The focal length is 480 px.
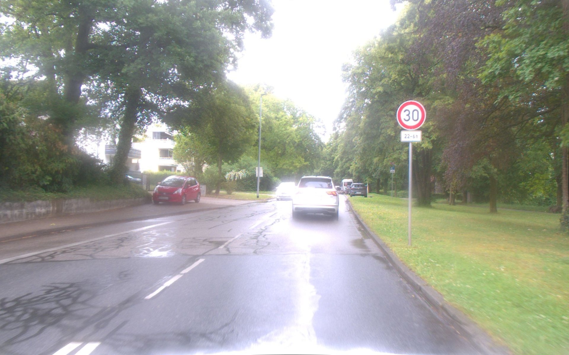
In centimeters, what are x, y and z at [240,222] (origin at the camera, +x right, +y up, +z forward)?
(-166, -156, 1647)

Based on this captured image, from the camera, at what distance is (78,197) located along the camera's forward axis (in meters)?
18.9

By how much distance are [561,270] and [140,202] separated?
71.8 feet

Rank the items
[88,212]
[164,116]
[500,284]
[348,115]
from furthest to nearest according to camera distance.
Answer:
[348,115] → [164,116] → [88,212] → [500,284]

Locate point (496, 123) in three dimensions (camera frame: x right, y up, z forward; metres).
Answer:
(8.11, 1.90, 18.67)

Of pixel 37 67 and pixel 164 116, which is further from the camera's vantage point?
pixel 164 116

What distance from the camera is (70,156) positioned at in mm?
18366

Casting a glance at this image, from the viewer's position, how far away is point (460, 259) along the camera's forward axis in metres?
7.96

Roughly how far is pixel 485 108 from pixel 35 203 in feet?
52.4

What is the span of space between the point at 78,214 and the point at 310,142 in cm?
5292

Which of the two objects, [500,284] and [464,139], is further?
[464,139]

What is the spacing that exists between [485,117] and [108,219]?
14.1 m

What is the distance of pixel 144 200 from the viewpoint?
25.9 metres

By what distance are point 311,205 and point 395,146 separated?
1426 centimetres

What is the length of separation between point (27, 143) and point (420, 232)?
1420cm

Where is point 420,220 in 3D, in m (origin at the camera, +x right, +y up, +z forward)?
(4.49, -1.48, 16.30)

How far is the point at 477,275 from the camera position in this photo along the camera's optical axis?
22.1 feet

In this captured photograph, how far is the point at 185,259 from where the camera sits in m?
8.63

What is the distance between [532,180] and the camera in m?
45.1

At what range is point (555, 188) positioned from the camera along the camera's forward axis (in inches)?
1728

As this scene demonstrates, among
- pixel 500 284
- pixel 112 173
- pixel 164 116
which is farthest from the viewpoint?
pixel 164 116

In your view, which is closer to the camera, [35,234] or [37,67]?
[35,234]

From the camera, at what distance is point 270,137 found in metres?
69.5
